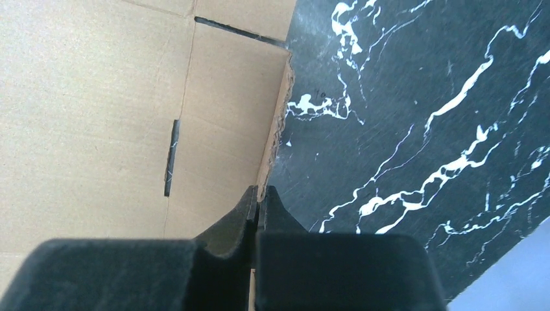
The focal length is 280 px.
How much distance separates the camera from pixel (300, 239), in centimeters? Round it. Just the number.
3
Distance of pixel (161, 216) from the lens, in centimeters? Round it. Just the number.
21
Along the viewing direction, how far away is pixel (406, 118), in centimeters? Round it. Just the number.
20
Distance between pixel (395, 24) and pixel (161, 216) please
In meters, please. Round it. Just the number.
0.20
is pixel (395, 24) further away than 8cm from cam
yes
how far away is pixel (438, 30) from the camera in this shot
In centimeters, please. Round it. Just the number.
17
